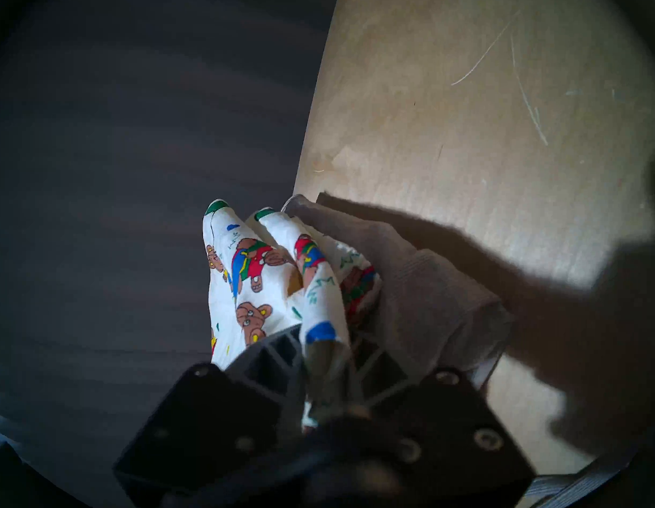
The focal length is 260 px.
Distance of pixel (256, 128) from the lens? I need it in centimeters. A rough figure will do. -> About 77 centimeters
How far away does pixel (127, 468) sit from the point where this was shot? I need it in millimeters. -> About 41 millimeters
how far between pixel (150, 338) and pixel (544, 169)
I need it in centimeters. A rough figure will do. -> About 111 centimeters
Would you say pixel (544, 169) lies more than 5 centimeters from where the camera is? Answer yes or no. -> Yes
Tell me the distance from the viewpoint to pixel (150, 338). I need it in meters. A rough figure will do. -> About 0.87 meters
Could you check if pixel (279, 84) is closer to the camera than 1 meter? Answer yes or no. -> Yes
